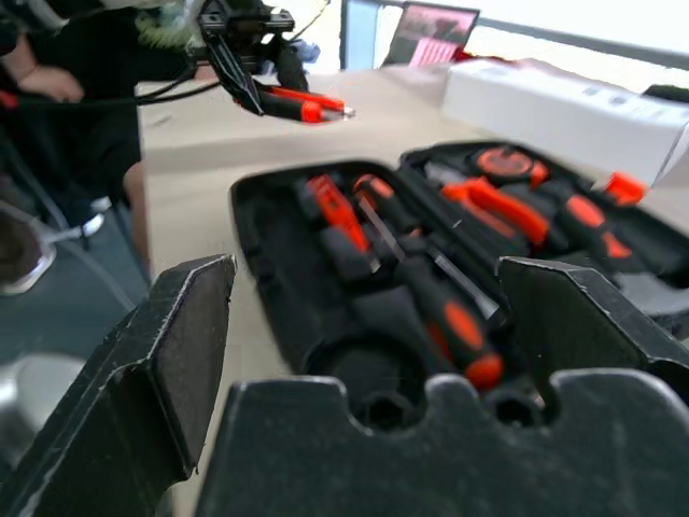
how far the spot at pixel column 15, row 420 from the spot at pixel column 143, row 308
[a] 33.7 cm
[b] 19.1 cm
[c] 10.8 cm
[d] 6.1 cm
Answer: [a]
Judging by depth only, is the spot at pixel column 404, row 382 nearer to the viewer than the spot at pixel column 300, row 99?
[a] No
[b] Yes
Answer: [b]
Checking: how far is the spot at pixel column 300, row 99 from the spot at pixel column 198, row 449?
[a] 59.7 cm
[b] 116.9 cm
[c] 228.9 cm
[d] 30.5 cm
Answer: [d]
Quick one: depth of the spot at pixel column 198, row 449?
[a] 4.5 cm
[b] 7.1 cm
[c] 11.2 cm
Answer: [b]
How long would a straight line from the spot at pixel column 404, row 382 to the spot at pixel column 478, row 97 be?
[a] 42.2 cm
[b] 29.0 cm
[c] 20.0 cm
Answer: [a]
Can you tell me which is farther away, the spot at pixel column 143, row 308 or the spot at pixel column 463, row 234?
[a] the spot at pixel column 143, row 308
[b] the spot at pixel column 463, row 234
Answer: [b]
